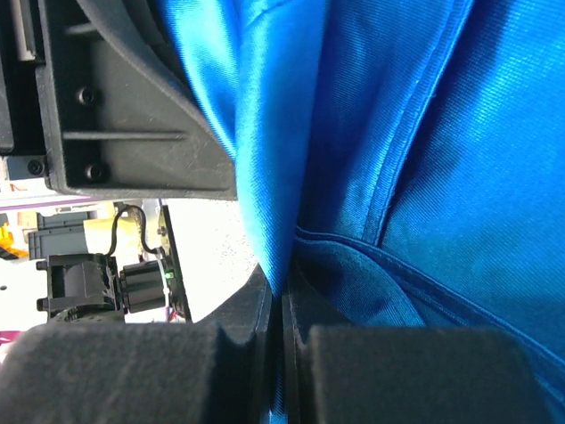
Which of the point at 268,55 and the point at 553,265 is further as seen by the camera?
the point at 268,55

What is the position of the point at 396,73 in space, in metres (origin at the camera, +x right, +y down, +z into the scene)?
(0.030, -0.037, 0.093)

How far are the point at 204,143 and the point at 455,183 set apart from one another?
0.082m

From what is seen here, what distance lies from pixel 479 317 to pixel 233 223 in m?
0.175

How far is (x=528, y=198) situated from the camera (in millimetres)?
70

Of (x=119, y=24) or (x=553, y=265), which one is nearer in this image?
(x=553, y=265)

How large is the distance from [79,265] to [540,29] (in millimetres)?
446

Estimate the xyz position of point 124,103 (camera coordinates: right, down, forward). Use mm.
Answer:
(-60, -41, 133)

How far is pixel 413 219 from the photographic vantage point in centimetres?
9.7

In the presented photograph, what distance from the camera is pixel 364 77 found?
101mm

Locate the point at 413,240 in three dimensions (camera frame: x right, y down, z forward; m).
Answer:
(0.037, 0.008, 0.098)

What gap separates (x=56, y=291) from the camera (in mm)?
370

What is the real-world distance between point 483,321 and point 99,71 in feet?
0.494

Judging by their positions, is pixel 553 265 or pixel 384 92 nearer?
pixel 553 265

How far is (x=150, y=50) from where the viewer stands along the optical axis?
12.5 cm

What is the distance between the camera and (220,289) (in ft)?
0.927

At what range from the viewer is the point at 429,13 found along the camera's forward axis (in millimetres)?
83

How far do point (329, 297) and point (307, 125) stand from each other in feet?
0.199

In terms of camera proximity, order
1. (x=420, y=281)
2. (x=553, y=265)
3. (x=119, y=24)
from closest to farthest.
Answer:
(x=553, y=265) < (x=420, y=281) < (x=119, y=24)

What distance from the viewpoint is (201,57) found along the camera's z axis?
0.117 m

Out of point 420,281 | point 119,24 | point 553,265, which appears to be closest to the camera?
point 553,265

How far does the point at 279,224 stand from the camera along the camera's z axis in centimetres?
11.0

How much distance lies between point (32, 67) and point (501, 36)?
0.153 metres
